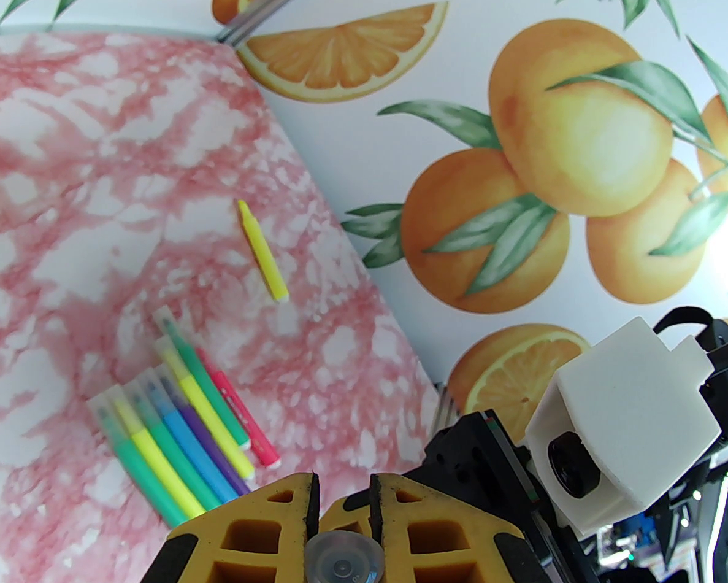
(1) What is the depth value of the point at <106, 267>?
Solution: Approximately 270 millimetres.
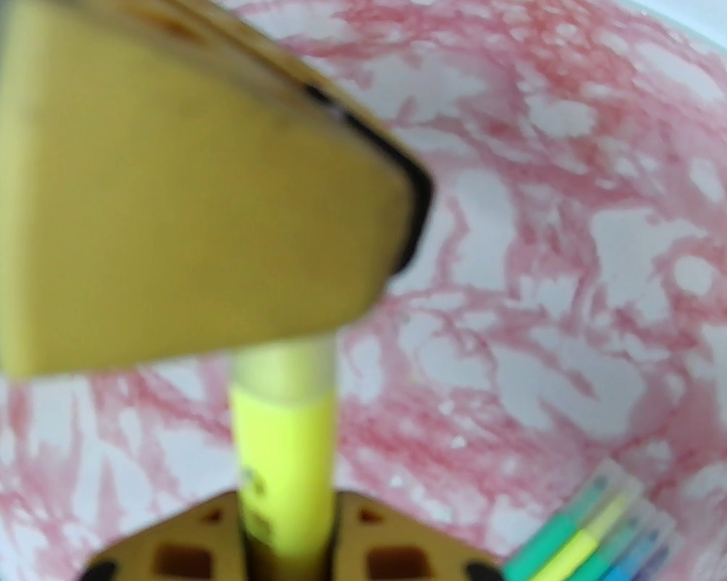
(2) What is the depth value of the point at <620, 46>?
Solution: Approximately 299 millimetres.
